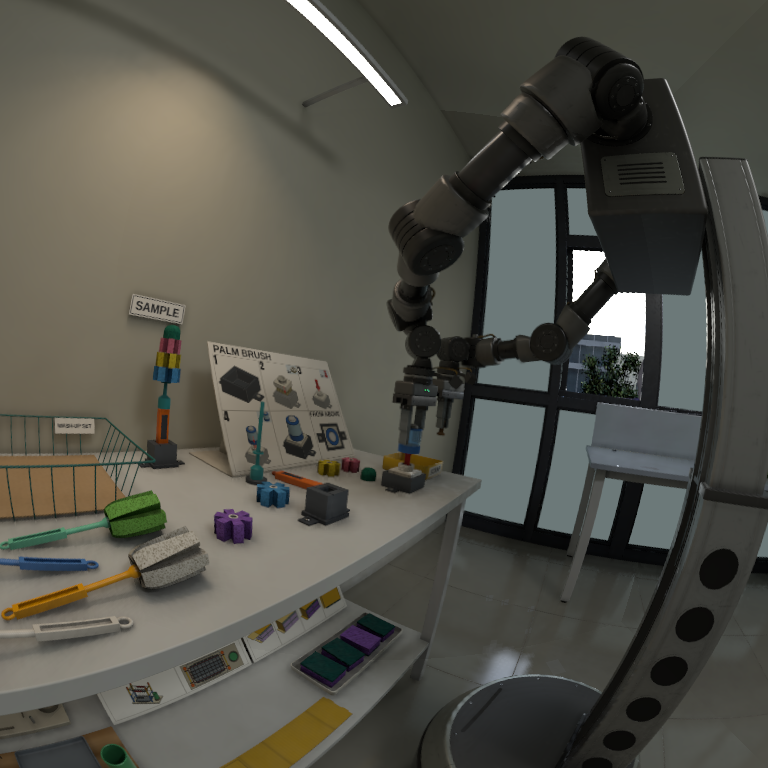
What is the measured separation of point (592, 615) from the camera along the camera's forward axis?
122.8cm

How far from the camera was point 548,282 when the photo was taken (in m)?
2.245

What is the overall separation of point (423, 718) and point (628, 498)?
73.56 inches

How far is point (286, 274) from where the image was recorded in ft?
3.246

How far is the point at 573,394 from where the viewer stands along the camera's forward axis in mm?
2096

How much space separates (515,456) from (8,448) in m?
2.555

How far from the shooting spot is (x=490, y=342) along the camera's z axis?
921mm

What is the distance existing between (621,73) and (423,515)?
29.05 inches

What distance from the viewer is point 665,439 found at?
170.7cm

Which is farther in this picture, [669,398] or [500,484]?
[500,484]

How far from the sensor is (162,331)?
68.6 cm

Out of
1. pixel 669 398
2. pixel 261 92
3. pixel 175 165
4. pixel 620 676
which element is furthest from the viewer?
pixel 669 398

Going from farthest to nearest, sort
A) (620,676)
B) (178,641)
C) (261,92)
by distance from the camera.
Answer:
(261,92), (620,676), (178,641)

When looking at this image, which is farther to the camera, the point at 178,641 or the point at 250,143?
the point at 250,143

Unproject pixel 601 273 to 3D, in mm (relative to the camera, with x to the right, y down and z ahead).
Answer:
(530, -269, 714)

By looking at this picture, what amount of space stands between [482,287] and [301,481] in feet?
7.224

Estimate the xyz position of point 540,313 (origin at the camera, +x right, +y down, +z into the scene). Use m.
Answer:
(1.101, -0.496, 2.271)

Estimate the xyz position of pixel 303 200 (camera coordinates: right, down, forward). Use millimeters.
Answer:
(-256, -583, 992)

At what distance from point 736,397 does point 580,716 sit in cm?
79.8

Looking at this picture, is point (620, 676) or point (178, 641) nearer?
point (178, 641)

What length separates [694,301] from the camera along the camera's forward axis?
1.675 metres

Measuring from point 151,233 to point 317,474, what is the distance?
67.2 cm

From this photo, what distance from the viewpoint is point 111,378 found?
59.0cm
